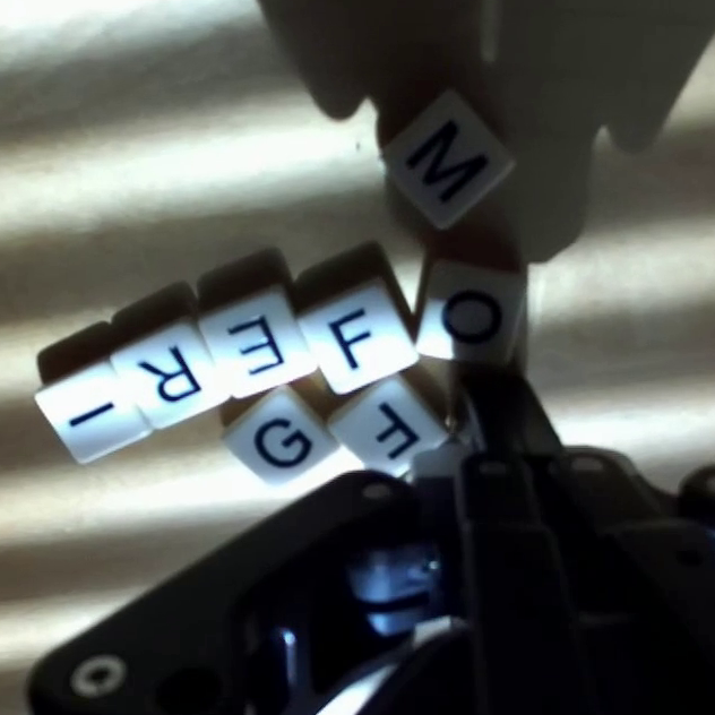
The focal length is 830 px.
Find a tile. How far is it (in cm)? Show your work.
Location: (446, 158)
Edges: (407, 196), (485, 125)
Size in pixels = sqrt((485 - 407)^2 + (196 - 125)^2) = 105 px
Real size: about 1.8 cm
Distance = focal length * real size / size in pixels = 830 * 1.8 / 105 = 14.2 cm
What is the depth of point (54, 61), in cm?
15.0
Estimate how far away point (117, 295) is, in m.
0.165
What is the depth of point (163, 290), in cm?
16.4
